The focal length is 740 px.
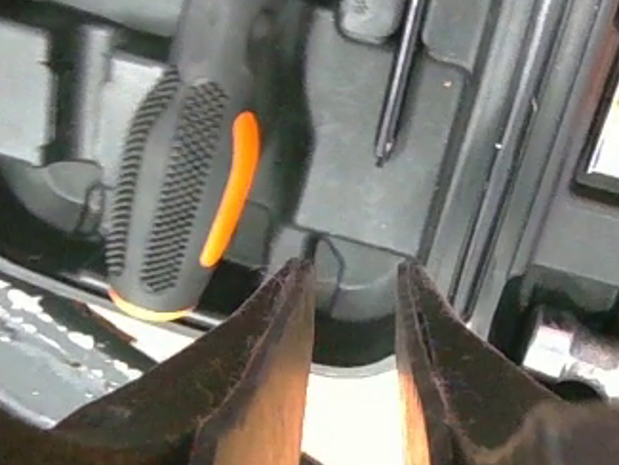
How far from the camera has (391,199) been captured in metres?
0.19

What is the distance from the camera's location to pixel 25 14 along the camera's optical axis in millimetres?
199

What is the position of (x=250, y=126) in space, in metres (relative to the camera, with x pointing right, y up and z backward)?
(-0.014, 0.025, -0.175)

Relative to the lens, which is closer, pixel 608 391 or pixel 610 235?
pixel 610 235

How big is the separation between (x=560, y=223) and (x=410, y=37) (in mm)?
57

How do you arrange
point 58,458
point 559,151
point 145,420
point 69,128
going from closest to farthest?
1. point 58,458
2. point 145,420
3. point 559,151
4. point 69,128

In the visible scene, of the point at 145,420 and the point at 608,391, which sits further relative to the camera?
the point at 608,391

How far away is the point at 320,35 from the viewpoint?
0.589 feet

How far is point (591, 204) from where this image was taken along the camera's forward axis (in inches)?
6.65

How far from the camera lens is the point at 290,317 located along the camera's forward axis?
4.95 inches

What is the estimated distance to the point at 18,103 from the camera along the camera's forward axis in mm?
205

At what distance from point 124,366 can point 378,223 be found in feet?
0.38

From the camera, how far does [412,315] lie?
0.12 metres

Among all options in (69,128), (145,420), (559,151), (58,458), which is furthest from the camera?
(69,128)

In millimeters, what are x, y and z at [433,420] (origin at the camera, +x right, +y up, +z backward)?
(13, -19, -78)

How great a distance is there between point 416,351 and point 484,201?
0.08m

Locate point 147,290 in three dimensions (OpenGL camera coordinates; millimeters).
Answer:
(-38, -14, -183)

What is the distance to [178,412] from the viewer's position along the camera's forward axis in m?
0.08

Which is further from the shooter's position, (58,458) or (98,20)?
(98,20)

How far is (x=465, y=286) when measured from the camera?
0.601 feet

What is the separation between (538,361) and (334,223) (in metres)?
0.07
